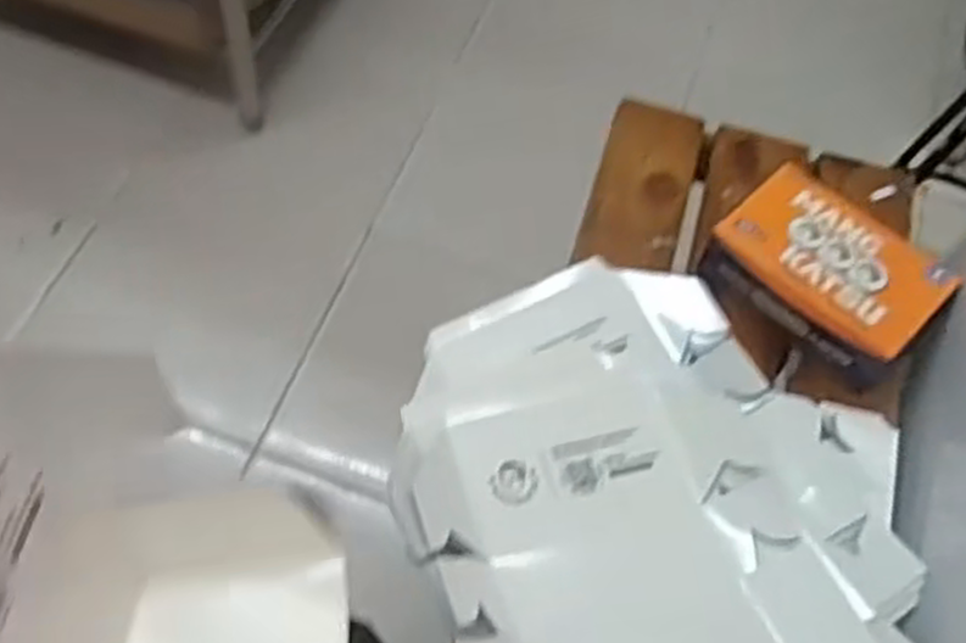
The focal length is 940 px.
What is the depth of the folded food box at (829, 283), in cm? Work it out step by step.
Endpoints: (729, 212), (919, 342)
Physical size ≈ 20.3 cm
Size in pixels = √((919 - 729)² + (342 - 212)²) = 230 px
Distance = focal length × physical size / size in pixels = 940 × 20.3 / 230 = 83.0 cm
